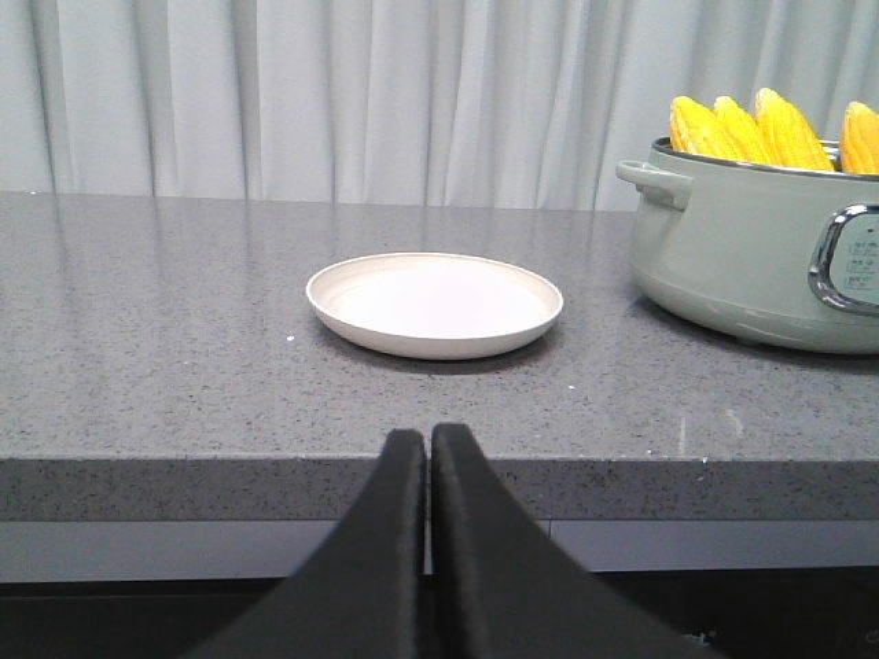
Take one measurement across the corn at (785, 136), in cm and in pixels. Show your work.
Real size ≈ 4.0 cm
Opposite edges: (771, 146), (808, 122)
Size in pixels = √((808 − 771)² + (146 − 122)²) = 44 px
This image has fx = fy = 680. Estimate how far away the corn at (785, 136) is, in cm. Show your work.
Depth = focal length × real size / size in pixels = 680 × 4.0 / 44 = 61.8 cm
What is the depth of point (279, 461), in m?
0.35
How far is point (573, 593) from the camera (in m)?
0.07
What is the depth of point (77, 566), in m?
0.38
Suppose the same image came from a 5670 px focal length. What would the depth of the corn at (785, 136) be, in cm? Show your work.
Depth = focal length × real size / size in pixels = 5670 × 4.0 / 44 = 515.5 cm
